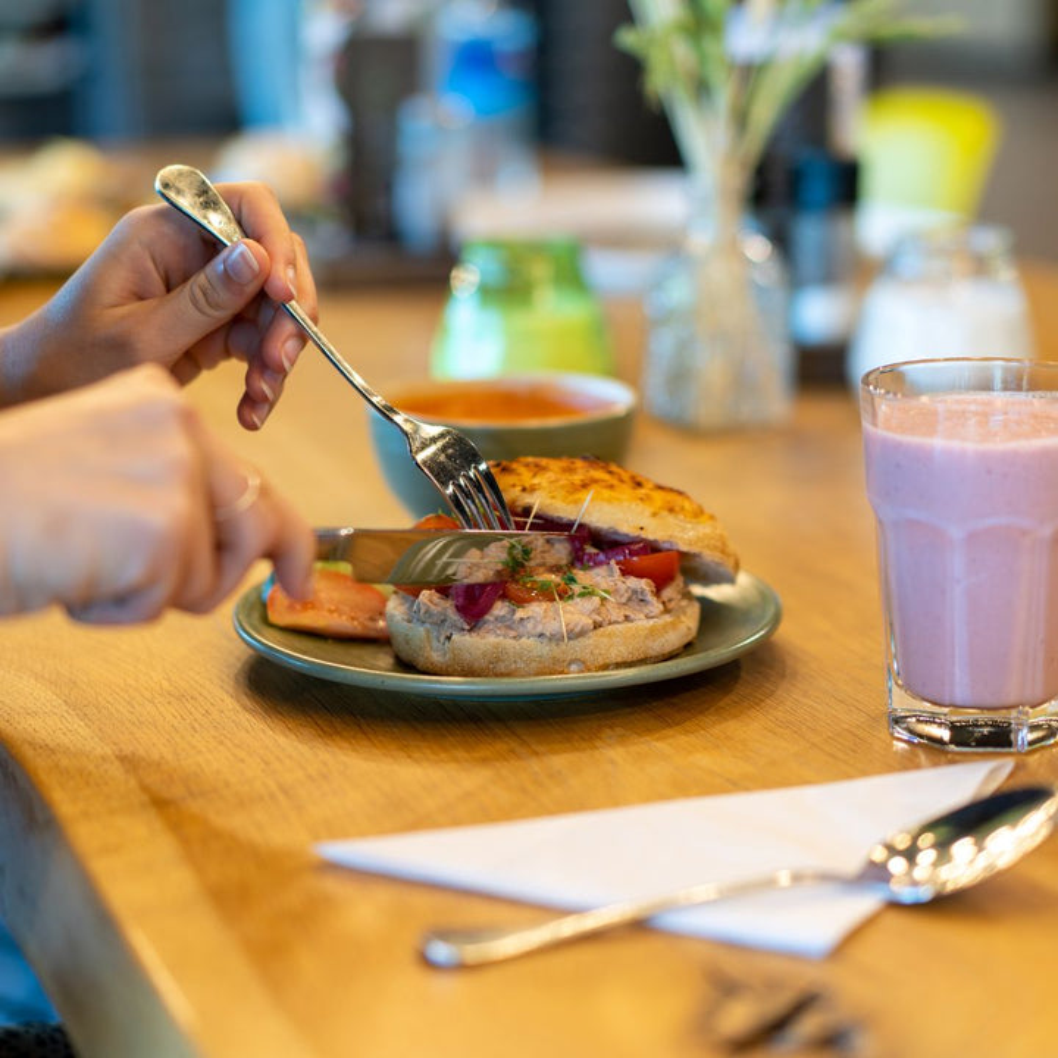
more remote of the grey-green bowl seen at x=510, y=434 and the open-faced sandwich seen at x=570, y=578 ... The grey-green bowl
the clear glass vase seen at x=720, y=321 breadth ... 0.079 meters
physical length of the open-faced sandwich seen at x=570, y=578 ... 0.127 meters
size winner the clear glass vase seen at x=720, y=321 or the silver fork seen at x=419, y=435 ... The silver fork
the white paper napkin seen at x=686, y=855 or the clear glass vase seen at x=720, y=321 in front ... The white paper napkin
